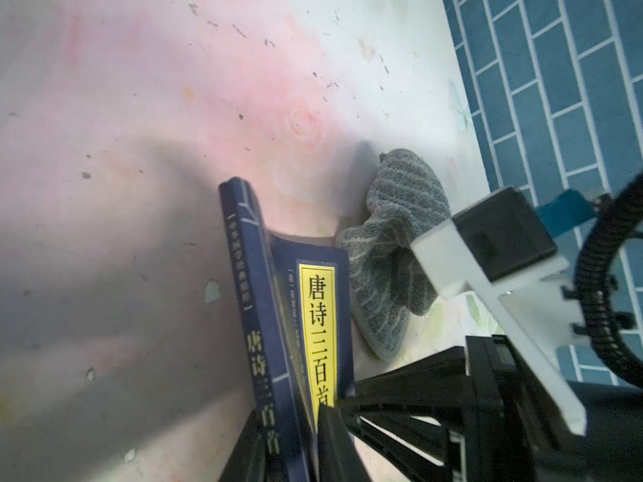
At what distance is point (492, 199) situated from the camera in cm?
13.1

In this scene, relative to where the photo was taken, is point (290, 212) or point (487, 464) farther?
point (290, 212)

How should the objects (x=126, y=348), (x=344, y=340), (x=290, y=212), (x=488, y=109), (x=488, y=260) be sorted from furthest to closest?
(x=488, y=109), (x=290, y=212), (x=344, y=340), (x=488, y=260), (x=126, y=348)

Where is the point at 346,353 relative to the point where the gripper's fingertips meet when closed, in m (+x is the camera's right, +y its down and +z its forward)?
(0.024, 0.007, 0.067)

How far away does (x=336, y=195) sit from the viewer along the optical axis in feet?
0.700

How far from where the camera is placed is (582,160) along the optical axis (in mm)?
484

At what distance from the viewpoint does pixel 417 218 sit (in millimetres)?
200

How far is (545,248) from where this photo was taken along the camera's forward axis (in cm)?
12.0

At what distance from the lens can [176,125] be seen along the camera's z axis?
0.442 feet

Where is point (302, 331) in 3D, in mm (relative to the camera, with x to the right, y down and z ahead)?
(-10, 42, 129)

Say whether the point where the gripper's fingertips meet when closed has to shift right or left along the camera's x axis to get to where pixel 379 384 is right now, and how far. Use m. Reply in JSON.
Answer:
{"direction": "right", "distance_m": 0.043}

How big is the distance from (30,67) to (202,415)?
15.4 cm

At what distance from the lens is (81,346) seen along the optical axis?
0.303 ft

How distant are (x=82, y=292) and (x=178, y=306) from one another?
0.037 m

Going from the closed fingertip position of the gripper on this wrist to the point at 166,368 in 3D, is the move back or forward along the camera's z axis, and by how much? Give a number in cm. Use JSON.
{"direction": "forward", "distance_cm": 1.9}

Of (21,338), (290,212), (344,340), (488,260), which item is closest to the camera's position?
(21,338)

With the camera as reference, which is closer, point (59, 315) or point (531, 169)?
point (59, 315)

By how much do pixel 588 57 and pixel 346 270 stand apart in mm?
554

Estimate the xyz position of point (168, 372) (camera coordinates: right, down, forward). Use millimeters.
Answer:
(-69, 55, 111)

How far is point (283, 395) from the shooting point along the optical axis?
7.2 cm

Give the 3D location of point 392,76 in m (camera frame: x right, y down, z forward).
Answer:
(0.075, -0.168, 0.318)

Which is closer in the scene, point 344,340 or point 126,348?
point 126,348

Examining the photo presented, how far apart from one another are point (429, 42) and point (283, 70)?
327 mm

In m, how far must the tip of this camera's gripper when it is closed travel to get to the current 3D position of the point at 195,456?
0.062

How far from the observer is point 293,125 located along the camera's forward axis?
0.195 m

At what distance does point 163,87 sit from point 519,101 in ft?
1.933
